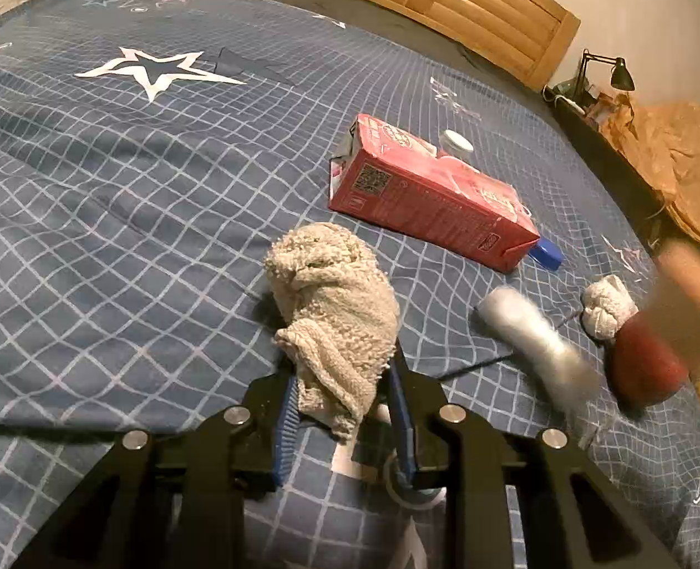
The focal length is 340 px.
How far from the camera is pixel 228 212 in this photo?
14.3 cm

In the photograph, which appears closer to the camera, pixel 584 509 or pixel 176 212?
pixel 584 509

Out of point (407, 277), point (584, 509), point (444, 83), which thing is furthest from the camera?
point (444, 83)

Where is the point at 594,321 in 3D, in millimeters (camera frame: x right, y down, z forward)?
(182, 30, 205)

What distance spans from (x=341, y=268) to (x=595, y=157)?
1345 millimetres

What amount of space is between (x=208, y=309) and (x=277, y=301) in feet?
0.080

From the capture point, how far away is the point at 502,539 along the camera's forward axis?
42 mm

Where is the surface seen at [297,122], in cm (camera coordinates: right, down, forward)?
(-3.6, -11.3, 21.8)

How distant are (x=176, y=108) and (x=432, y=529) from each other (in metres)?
0.250

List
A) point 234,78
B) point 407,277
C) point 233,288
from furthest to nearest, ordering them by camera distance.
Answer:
point 234,78 > point 407,277 > point 233,288

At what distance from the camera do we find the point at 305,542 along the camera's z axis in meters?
0.076

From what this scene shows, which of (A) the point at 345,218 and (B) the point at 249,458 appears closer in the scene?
(B) the point at 249,458

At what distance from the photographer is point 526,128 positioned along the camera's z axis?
0.563 meters

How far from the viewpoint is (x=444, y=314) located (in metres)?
0.157

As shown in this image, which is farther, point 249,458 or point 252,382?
point 252,382

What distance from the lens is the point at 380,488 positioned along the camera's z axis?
0.097 metres

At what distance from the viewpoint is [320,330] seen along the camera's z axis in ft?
0.336

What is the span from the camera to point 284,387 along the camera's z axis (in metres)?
0.091

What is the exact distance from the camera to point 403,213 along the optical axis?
0.174m

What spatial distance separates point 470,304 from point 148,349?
5.85 inches

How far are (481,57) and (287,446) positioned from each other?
1.681m

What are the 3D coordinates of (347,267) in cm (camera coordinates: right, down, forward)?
(-0.1, -0.6, 11.1)

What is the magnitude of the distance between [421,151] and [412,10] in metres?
1.594
